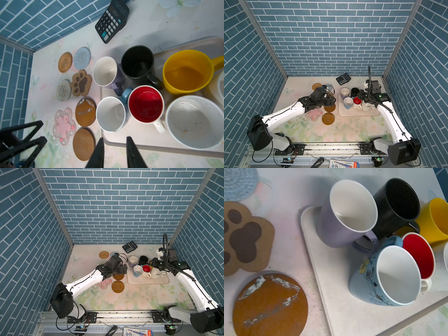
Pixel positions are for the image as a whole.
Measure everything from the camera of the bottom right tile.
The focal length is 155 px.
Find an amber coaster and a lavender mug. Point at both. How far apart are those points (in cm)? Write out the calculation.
Amber coaster: at (270, 312), depth ≈ 23.7 cm
Lavender mug: at (337, 226), depth ≈ 24.2 cm
Gap in the image plane ≈ 16.0 cm
Depth gap = 24.2 - 23.7 = 0.5 cm
Total distance = √(gap in the image plane² + depth gap²) = √(16.0² + 0.5²) = 16.0 cm
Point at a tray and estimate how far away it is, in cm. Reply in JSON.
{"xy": [353, 327], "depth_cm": 29.2}
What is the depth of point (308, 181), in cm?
33.0
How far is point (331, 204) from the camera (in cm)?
23.0
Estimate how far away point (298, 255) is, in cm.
28.4
